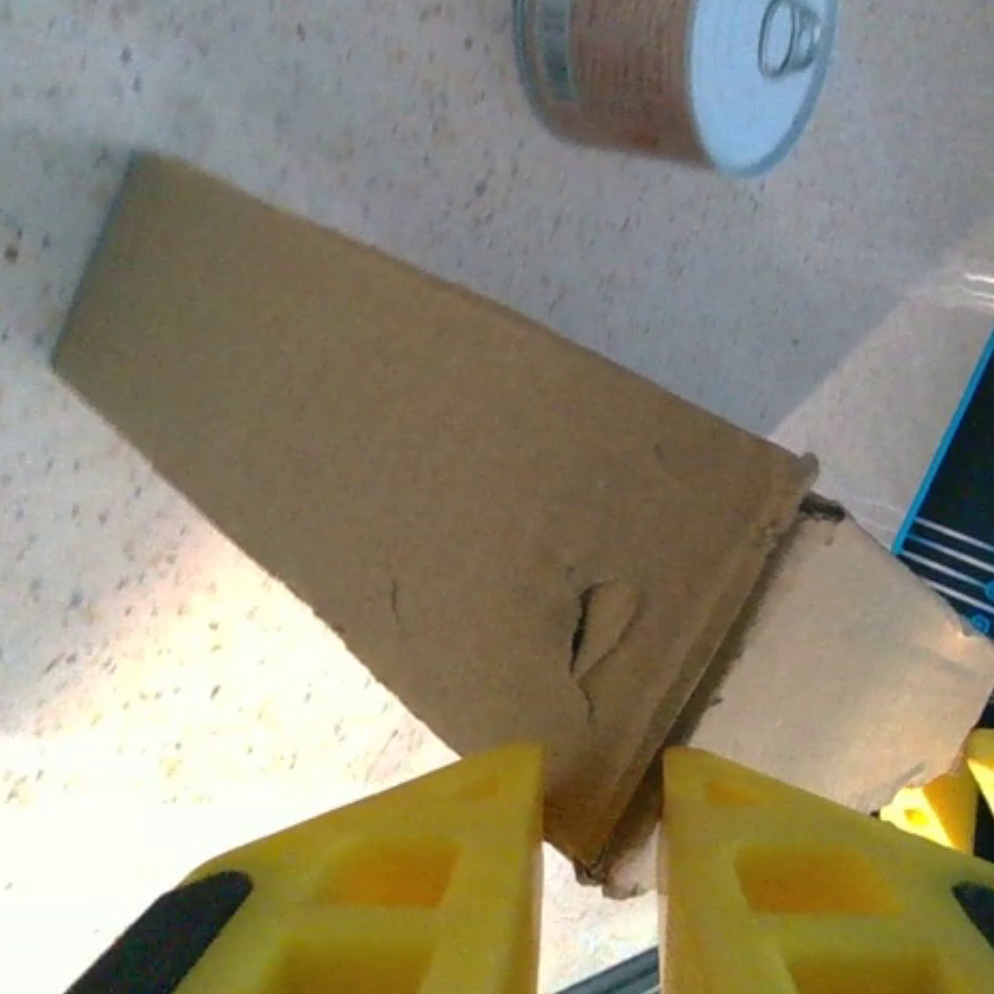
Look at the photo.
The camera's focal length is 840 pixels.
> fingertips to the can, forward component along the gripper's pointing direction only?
about 16.5cm
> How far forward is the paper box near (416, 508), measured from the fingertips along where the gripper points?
about 3.0cm
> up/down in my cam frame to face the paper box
up
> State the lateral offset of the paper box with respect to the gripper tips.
left 2.4cm
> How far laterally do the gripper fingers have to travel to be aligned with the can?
right 1.8cm
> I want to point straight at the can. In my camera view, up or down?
up
